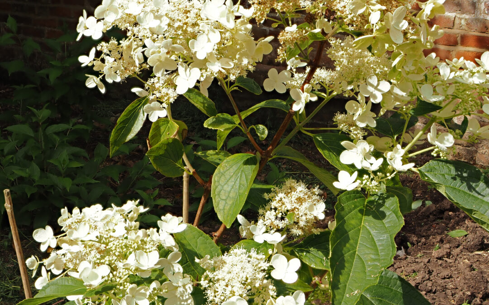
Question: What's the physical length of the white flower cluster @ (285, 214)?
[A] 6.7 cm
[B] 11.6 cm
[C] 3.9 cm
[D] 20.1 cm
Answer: B

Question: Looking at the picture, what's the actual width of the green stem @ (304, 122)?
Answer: 0.6 cm.

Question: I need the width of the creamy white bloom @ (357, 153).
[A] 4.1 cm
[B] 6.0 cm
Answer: A

